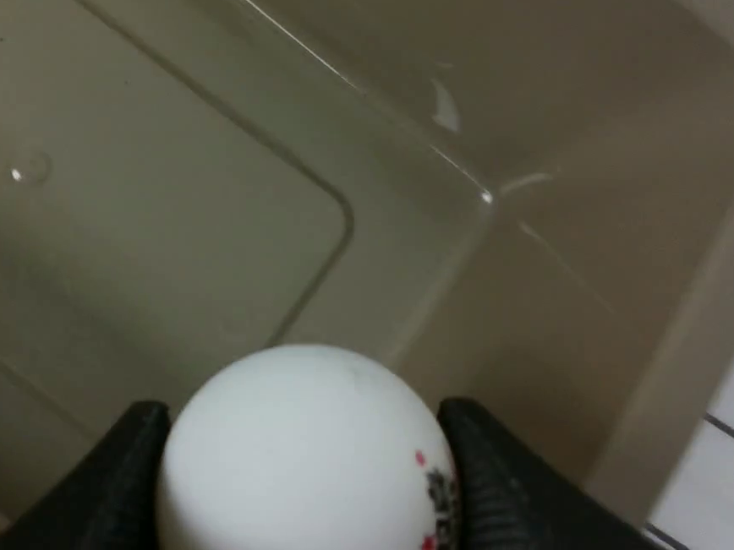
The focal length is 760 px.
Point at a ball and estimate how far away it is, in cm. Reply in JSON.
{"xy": [306, 458], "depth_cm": 8.6}
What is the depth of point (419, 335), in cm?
22.6
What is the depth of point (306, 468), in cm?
8.5
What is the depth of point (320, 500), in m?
0.08
